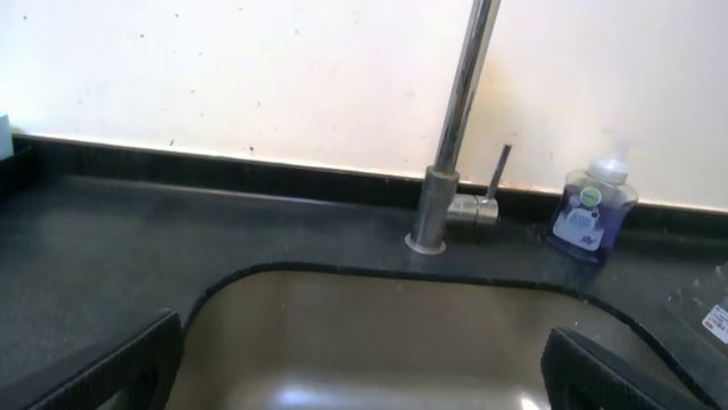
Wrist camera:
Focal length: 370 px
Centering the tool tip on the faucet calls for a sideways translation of 8.8 cm to the right.
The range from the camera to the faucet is 42.6 cm.
